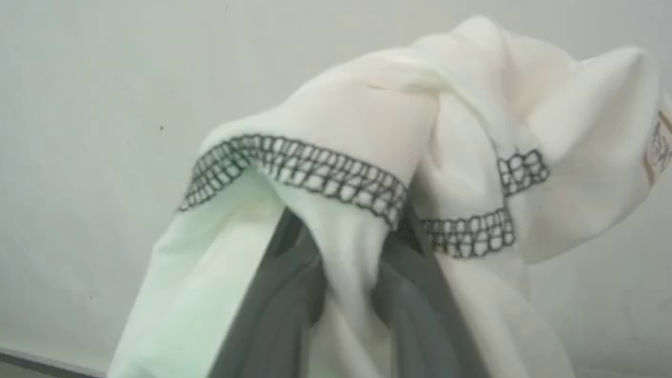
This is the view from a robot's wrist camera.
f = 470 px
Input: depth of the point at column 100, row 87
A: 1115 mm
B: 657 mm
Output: B: 657 mm
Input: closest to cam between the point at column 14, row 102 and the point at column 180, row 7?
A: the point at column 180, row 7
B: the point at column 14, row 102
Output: A: the point at column 180, row 7
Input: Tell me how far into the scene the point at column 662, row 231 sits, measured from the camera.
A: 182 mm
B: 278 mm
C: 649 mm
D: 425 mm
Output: D: 425 mm
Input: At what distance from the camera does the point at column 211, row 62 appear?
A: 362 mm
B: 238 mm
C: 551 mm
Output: C: 551 mm
